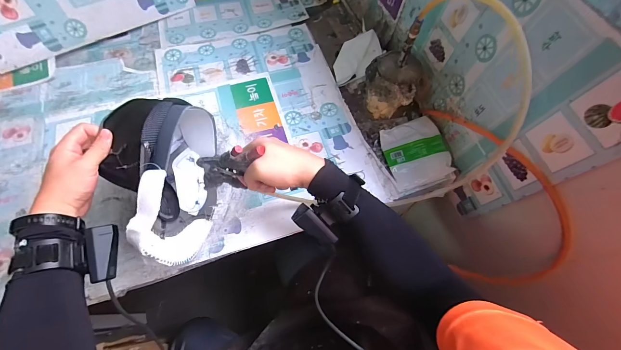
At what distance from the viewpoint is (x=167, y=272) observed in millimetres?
455

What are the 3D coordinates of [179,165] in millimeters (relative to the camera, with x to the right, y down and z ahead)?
(-244, -18, 507)

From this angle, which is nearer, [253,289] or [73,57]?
[73,57]

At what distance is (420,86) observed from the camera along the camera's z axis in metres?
0.622

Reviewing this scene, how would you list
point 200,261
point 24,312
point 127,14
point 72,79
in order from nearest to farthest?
point 24,312 < point 200,261 < point 72,79 < point 127,14

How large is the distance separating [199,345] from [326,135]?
1.923ft

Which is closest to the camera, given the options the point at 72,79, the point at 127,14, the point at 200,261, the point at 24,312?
the point at 24,312

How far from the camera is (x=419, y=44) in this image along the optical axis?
0.578 metres

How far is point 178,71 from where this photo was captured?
2.128ft

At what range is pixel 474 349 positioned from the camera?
0.257m

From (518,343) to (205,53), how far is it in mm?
770

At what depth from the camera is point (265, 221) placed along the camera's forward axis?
490 mm

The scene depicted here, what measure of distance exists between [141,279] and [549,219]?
2.137 feet

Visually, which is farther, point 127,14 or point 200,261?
point 127,14

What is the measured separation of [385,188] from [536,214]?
0.238 metres

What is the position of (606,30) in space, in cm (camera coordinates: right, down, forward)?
(32.3, -15.7, 29.7)

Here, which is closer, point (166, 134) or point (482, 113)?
point (166, 134)

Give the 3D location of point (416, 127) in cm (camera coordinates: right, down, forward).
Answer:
(22.6, -10.0, 58.3)

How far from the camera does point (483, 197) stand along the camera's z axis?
1.741ft

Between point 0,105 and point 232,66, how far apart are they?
19.34 inches

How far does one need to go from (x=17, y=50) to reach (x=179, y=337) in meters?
0.751

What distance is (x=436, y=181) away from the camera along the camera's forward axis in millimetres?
560

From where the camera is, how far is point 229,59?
2.203 ft
